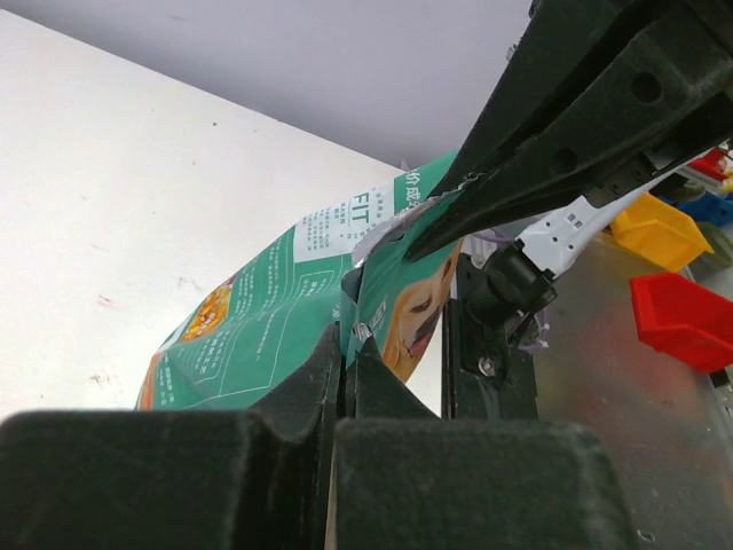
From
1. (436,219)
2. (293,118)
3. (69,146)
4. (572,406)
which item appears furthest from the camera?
(293,118)

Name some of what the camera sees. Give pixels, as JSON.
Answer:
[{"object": "bag", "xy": [263, 309]}]

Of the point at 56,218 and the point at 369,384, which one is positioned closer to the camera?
the point at 369,384

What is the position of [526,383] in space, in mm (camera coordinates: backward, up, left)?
(-599, -138, -210)

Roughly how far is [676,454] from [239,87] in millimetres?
860

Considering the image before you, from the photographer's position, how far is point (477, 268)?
68.5 centimetres

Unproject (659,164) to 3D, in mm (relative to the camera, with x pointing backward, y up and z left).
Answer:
(-146, 38, -95)

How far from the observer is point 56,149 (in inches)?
20.90

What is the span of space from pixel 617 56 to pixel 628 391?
0.681m

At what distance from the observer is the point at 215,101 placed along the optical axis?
0.689 meters

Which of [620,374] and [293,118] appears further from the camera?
[293,118]

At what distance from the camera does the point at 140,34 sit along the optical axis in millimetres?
671

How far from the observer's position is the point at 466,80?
2.254 ft

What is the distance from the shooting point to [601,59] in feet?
0.391

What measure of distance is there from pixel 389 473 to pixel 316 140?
2.436ft

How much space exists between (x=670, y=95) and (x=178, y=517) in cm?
12.6

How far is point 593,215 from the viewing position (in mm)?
456

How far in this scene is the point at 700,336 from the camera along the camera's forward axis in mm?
699
